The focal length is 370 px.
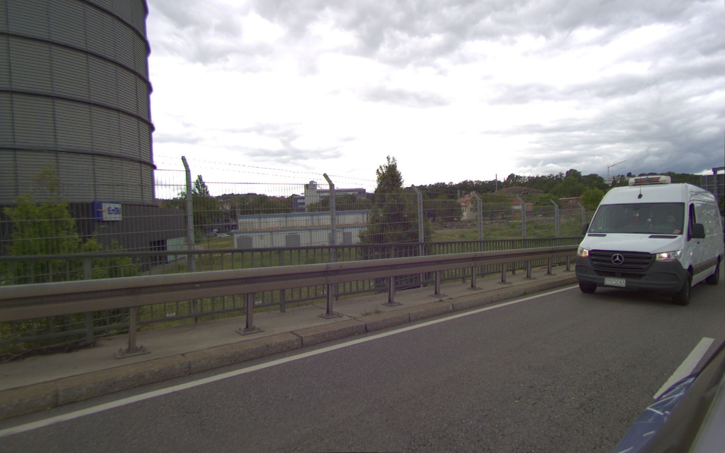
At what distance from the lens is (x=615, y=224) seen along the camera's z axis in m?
9.92

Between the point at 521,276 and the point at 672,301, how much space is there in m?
3.16

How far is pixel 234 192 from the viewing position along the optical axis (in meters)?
5.68

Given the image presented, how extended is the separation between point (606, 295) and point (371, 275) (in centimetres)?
571

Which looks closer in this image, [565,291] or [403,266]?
[403,266]

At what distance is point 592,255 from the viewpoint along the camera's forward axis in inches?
327

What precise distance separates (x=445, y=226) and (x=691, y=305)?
196 inches

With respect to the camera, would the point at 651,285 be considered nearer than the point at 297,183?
No

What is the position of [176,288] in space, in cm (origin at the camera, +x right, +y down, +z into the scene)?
(-1598, 566, 3307)

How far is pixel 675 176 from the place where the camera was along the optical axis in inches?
355

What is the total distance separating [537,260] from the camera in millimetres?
11826

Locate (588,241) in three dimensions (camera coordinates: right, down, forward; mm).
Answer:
(5272, 425, 8547)

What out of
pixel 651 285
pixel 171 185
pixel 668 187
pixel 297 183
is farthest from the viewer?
pixel 668 187

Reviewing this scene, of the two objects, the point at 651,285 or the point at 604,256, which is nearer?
the point at 651,285

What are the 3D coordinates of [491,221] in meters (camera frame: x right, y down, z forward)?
(3.74, -0.01, 10.46)

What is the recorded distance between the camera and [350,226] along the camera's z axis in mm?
7127

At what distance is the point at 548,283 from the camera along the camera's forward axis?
30.6ft

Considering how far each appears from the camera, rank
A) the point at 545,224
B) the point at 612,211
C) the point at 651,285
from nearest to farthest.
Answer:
the point at 651,285
the point at 612,211
the point at 545,224

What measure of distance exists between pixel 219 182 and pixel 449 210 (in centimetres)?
566

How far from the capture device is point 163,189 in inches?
198

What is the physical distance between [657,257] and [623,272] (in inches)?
26.0

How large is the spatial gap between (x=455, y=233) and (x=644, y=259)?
152 inches

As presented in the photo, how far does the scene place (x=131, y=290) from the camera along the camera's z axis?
32235 millimetres
